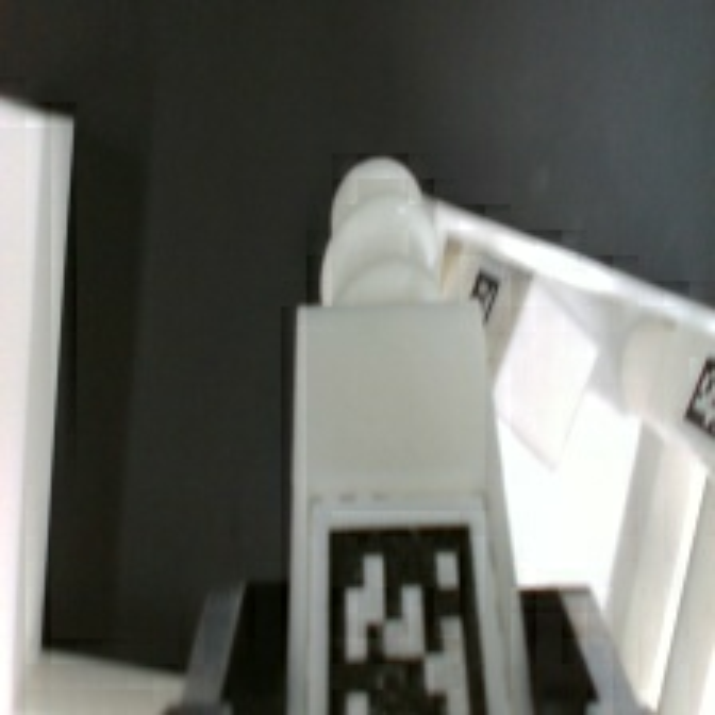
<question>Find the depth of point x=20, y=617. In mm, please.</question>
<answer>approx. 236 millimetres</answer>
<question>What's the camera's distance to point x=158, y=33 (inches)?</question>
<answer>approx. 8.9 inches</answer>
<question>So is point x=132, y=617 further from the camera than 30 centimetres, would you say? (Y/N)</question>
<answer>N</answer>
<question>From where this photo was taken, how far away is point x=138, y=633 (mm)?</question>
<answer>approx. 258 millimetres</answer>
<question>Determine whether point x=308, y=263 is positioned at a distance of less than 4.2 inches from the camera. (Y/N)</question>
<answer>N</answer>
